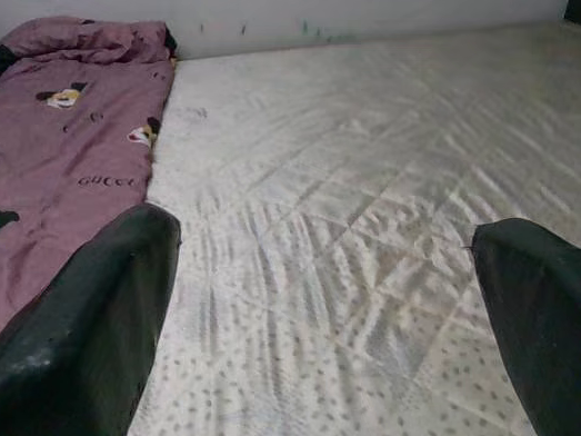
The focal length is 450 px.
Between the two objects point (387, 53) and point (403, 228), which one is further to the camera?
point (387, 53)

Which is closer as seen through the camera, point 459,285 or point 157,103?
point 459,285

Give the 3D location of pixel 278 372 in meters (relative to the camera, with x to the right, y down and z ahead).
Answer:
(-0.013, 0.169, 0.499)

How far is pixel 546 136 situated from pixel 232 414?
2.537 ft

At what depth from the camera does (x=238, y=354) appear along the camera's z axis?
0.520m

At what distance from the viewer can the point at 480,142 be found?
0.856m

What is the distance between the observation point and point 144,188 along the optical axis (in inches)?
30.65

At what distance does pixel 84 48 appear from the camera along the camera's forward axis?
118.6cm

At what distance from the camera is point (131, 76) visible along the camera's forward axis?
1.123 m

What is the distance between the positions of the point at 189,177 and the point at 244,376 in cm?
42.2

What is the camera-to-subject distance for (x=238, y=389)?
485mm

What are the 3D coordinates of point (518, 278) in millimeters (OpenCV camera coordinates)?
(43, 11, 86)

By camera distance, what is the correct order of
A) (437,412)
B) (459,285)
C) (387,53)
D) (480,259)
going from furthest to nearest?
(387,53)
(459,285)
(437,412)
(480,259)

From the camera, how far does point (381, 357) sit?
50.5cm

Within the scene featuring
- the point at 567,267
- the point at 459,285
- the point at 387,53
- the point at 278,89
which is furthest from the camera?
the point at 387,53

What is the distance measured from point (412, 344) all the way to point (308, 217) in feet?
0.863

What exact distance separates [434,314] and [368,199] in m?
0.241

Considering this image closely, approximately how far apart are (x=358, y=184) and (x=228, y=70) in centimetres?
63.7

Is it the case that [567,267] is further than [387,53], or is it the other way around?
[387,53]

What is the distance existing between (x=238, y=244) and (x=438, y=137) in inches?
18.35

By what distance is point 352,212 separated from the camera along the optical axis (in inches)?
27.81

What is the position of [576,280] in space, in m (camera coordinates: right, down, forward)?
(0.045, 0.010, 0.071)

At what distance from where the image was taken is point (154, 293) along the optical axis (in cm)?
8.6
